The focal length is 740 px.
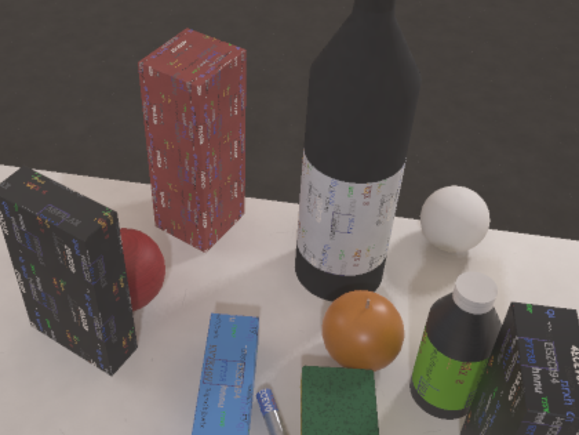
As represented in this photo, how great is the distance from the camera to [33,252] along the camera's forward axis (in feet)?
1.923

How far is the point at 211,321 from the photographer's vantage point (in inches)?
25.78

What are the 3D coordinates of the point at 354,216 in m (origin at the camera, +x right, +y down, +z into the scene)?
(0.055, -0.001, 0.645)

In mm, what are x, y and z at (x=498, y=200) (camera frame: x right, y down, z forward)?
(500, -42, 1852)

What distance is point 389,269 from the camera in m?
0.761

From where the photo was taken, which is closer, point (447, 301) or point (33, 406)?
point (447, 301)

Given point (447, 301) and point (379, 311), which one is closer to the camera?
point (447, 301)

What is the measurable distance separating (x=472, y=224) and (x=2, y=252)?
0.475m

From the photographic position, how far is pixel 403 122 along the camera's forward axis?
0.589 m

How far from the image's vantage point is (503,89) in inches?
86.20

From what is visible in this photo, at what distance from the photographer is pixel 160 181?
2.396ft

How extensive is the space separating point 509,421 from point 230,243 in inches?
14.17

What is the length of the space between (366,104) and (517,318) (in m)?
0.185

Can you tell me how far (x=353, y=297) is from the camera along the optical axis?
0.653m

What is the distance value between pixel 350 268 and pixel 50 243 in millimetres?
276

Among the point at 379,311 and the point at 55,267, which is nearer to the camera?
the point at 55,267

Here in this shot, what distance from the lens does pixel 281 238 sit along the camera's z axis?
0.785m
